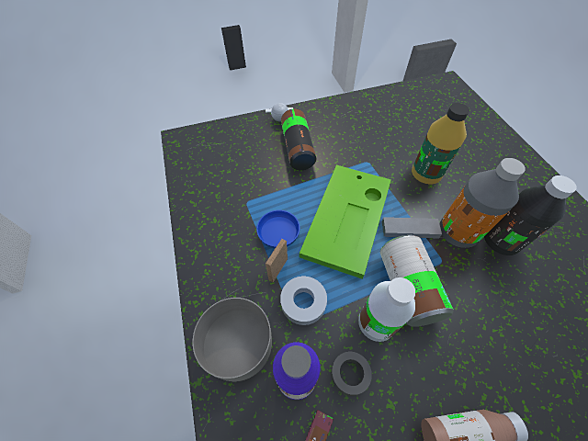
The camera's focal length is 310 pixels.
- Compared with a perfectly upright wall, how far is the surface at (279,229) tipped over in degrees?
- Roughly 90 degrees.
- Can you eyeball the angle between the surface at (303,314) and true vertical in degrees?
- Roughly 90 degrees.
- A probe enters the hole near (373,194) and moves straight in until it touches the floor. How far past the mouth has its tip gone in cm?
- Roughly 1.5 cm.
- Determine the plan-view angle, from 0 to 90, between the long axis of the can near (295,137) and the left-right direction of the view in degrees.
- Roughly 81 degrees.
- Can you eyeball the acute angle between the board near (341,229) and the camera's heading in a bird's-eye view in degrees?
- Roughly 22 degrees.
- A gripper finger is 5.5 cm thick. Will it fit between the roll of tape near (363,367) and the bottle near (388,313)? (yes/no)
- No.
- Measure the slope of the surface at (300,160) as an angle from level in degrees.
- Roughly 89 degrees.
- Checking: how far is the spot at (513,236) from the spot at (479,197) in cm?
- Roughly 10.6 cm.
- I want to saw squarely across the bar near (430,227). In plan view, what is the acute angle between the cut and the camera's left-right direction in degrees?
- Roughly 87 degrees.
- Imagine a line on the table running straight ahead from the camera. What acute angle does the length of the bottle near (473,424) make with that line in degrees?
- Roughly 84 degrees.
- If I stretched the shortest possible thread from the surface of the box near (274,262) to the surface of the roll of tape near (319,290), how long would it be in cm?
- Roughly 2.3 cm.
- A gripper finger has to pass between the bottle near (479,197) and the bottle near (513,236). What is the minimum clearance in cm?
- Roughly 0.6 cm.
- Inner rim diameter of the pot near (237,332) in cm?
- Roughly 10.0 cm.
